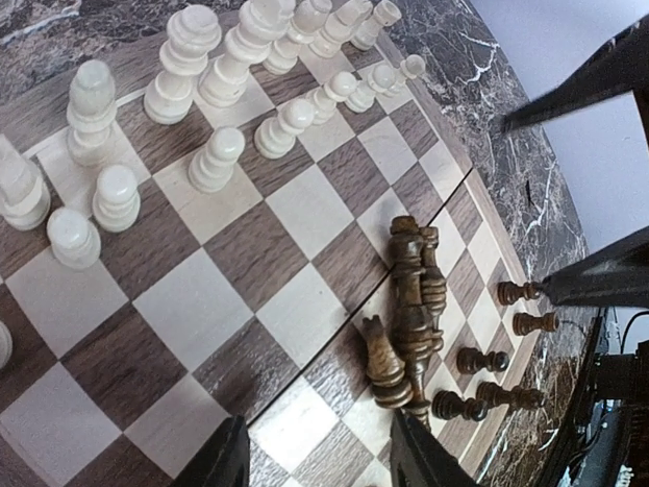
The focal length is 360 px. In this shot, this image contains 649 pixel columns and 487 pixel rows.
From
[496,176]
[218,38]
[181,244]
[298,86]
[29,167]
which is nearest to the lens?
[29,167]

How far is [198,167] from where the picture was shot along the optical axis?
11.2 centimetres

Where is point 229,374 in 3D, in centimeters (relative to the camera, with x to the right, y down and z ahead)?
(-3.2, 4.5, 11.3)

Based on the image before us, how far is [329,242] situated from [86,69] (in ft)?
0.353

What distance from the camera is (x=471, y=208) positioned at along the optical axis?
21.0 cm

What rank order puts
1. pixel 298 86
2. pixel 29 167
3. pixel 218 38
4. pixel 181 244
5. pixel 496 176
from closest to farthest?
pixel 29 167 < pixel 218 38 < pixel 181 244 < pixel 298 86 < pixel 496 176

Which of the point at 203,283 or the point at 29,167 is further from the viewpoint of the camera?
the point at 203,283

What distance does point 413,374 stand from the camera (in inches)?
5.53

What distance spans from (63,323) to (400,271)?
0.130 metres

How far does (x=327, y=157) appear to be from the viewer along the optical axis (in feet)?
0.504

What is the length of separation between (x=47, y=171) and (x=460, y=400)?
0.648 feet

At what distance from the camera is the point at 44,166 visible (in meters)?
0.090

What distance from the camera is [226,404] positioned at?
11.0 centimetres

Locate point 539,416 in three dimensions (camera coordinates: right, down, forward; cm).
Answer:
(21.2, 16.9, 28.0)

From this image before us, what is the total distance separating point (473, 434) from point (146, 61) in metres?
0.252

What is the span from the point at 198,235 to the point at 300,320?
49mm

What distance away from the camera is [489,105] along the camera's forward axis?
319 mm

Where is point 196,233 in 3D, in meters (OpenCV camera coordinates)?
(-0.043, -0.004, 0.116)

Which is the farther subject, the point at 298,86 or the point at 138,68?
the point at 298,86

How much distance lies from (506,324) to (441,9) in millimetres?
322

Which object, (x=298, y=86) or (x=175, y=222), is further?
(x=298, y=86)

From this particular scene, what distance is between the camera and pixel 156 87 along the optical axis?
4.02 inches

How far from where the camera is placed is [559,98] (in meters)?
0.086
